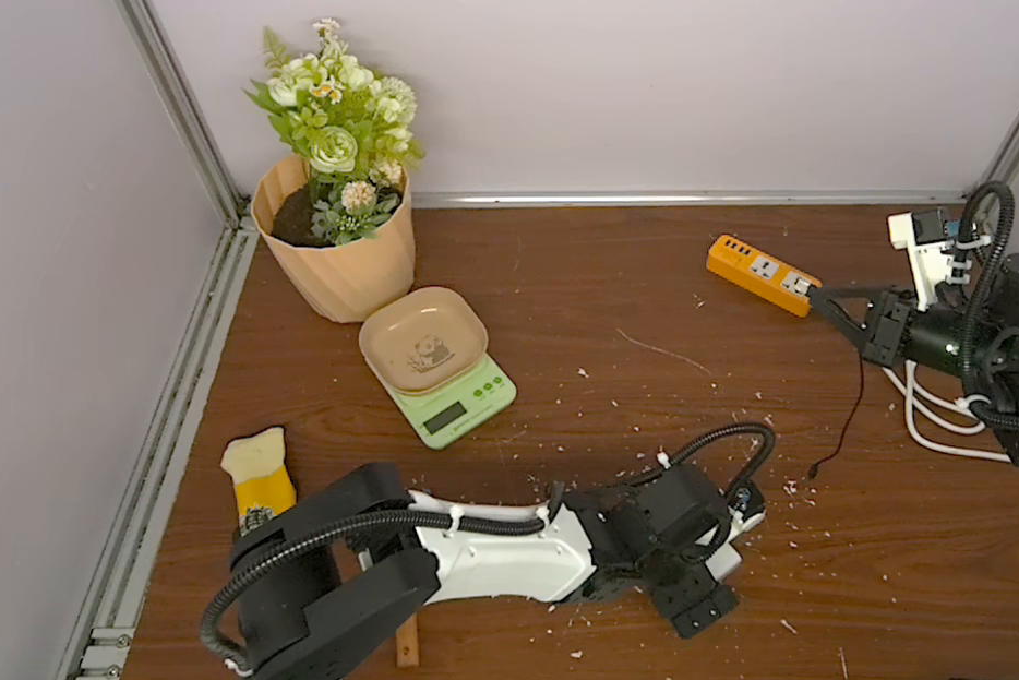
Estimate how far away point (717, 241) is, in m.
1.144
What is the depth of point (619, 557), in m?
0.640
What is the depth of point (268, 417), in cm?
101.1
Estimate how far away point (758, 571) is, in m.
0.873
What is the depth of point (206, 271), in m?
1.226
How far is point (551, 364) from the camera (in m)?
1.047
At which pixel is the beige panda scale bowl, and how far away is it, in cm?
(423, 337), 102.9 cm
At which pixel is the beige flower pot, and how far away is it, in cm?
(373, 277), 99.2 cm
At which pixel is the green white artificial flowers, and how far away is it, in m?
(352, 128), 0.940 m
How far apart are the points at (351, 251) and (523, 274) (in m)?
0.288
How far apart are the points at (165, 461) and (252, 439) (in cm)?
13.2
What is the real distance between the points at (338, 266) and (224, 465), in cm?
27.0
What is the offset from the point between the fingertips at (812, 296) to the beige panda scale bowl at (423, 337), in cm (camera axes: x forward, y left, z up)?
23.6, 43.1, -6.1
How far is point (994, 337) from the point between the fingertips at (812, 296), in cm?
18.6
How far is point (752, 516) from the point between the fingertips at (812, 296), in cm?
22.5
